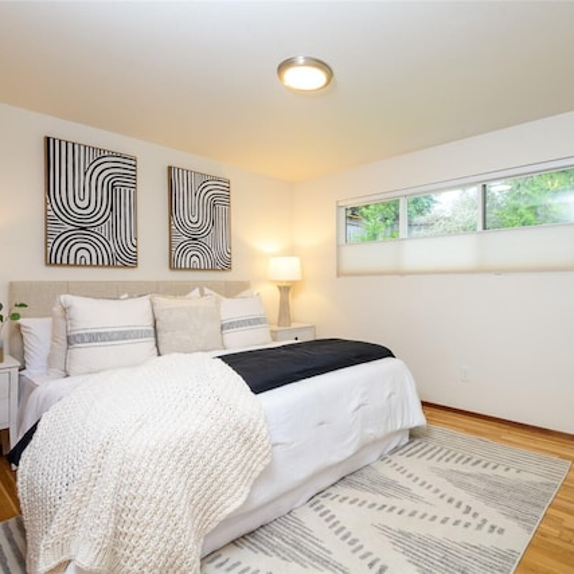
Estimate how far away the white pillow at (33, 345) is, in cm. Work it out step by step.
Edges: (35, 317), (37, 374)
True size ≈ 37.3 cm
Size in the image = √((37 − 35)² + (374 − 317)²) = 57 px
Focal length ≈ 390 px
Distance = focal length × true size / size in the image = 390 × 37.3 / 57 = 255.2 cm
